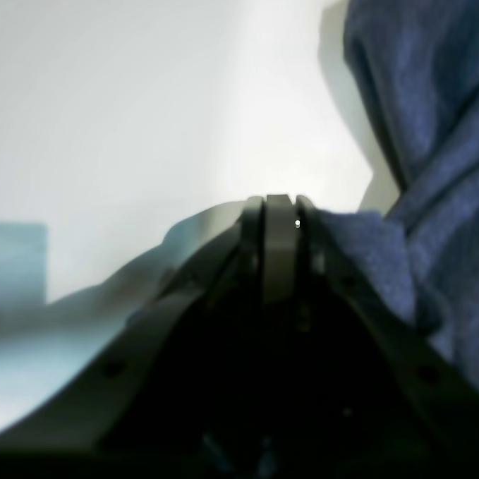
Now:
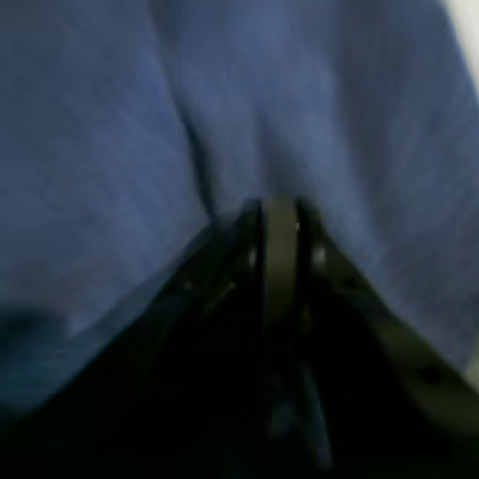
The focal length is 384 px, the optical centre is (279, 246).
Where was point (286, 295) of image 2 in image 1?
moved
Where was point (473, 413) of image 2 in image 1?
on the gripper
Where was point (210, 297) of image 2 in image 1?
on the gripper
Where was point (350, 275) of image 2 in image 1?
on the gripper
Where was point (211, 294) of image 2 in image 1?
on the gripper
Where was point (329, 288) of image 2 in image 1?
on the gripper
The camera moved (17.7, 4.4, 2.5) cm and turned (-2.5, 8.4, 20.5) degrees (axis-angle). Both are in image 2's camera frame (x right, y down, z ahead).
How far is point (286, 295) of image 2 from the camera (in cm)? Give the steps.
Match in image 1: it moved, so can't triangulate
Depth by eye ≈ 10.1 cm
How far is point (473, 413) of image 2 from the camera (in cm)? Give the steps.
Match in image 1: it moves with the camera, so can't triangulate
Depth by eye ≈ 5.6 cm
